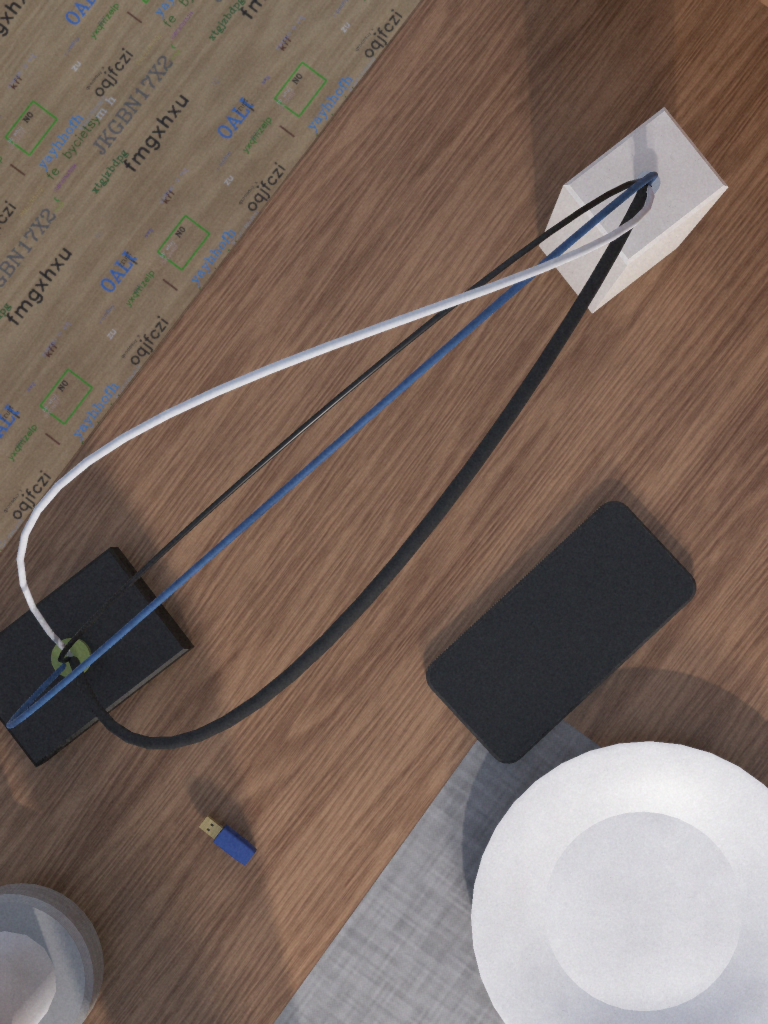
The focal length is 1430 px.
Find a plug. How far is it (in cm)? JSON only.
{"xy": [229, 840], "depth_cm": 84.0}
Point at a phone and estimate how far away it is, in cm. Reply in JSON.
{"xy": [560, 632], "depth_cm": 84.4}
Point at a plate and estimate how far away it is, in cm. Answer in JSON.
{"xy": [628, 893], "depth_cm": 84.2}
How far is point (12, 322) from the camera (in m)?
1.554
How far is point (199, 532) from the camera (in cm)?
85.9
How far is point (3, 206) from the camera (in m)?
1.558
